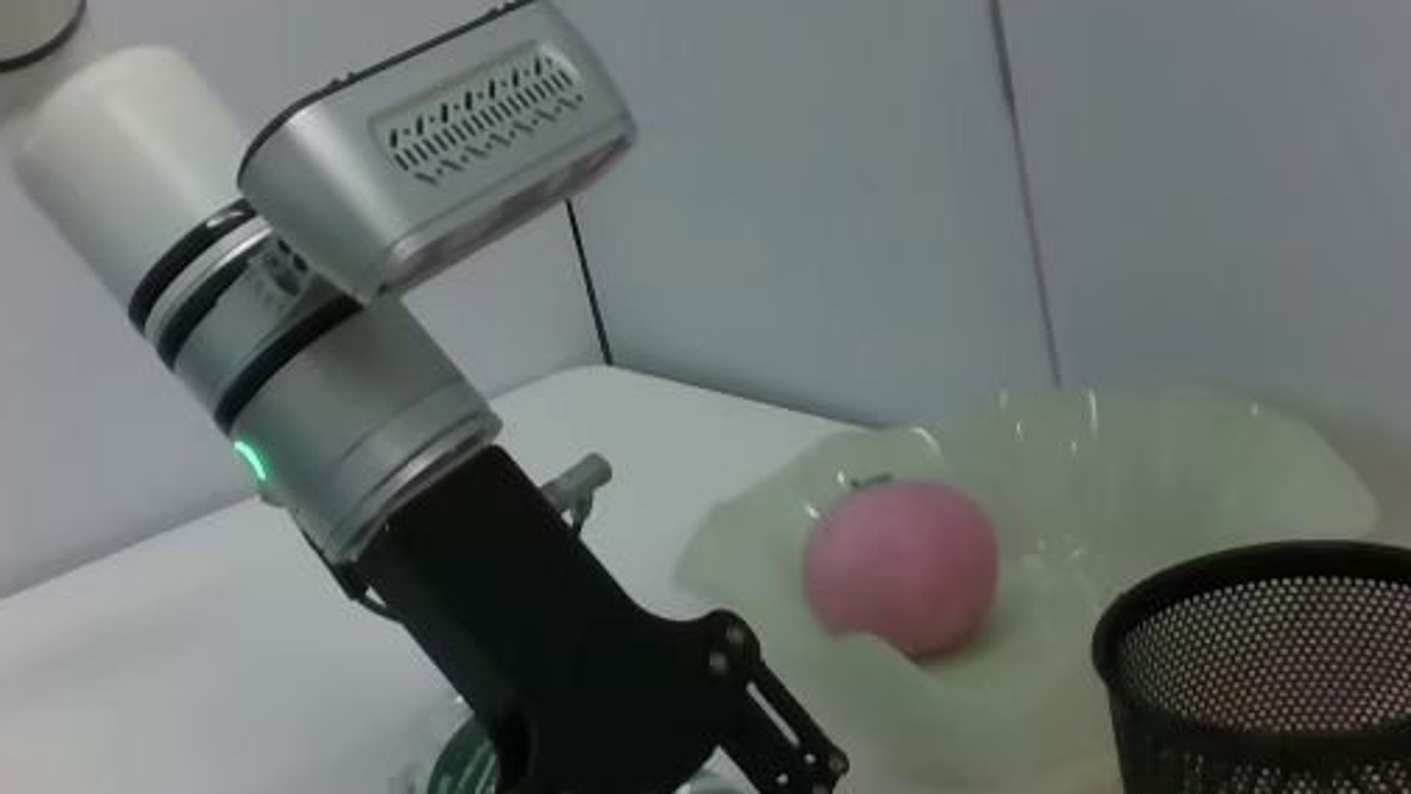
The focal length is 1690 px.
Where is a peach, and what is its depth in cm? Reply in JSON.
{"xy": [901, 568], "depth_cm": 57.0}
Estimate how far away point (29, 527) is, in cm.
89.9
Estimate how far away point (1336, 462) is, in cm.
55.1
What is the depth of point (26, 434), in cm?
89.1
